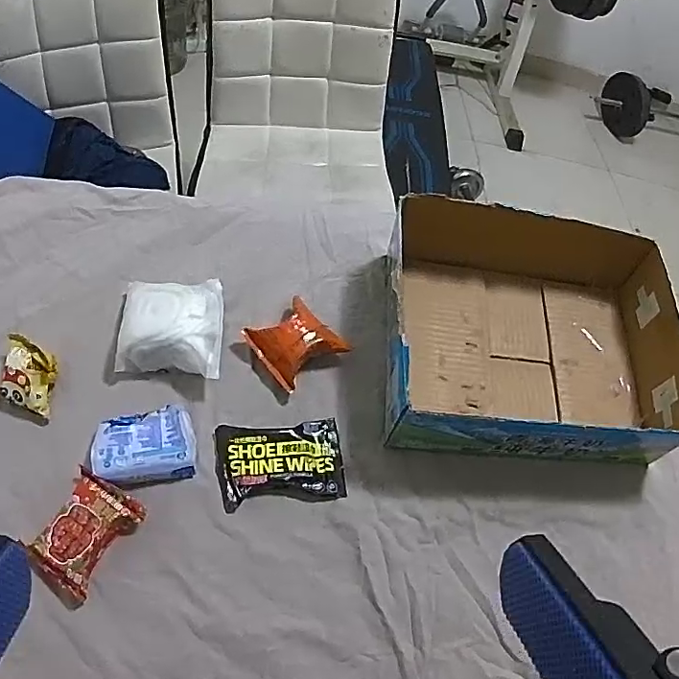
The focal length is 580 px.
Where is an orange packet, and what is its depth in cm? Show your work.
Location: (293, 341)
Edges: (261, 365), (320, 322)
Size in the image = √((320 − 261)² + (365 − 322)²) = 73 px
Physical size ≈ 8.1 cm
Depth = focal length × physical size / size in the image = 580 × 8.1 / 73 = 64.4 cm
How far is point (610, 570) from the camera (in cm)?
52.0
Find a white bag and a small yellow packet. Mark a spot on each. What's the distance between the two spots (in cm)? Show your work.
White bag: at (169, 328), depth ≈ 62.5 cm
Small yellow packet: at (29, 375), depth ≈ 61.8 cm
Offset in the image plane ≈ 16.8 cm
Depth offset = 62.5 − 61.8 = 0.7 cm
Straight-line distance = √(offset in the image plane² + depth offset²) = √(16.8² + 0.7²) = 16.8 cm
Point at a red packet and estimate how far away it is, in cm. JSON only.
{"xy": [83, 528], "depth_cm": 54.7}
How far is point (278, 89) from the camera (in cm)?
110.5
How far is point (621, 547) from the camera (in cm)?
53.2
